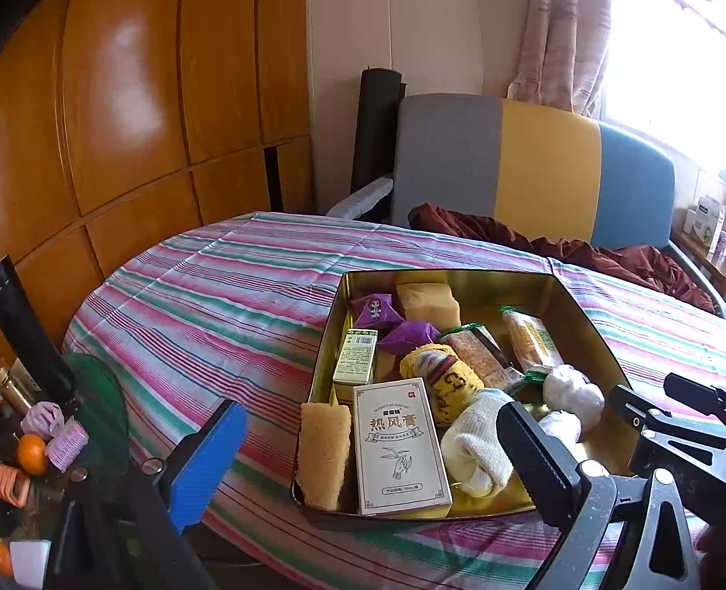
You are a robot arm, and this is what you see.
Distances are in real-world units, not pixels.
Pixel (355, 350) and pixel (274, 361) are 9.9 cm apart.
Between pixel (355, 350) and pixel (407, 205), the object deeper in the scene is pixel (407, 205).
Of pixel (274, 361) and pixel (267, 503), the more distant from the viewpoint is pixel (274, 361).
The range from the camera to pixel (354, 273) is 36.0 cm.
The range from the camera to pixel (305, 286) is 43.0 cm.
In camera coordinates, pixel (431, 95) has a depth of 92.2 cm.
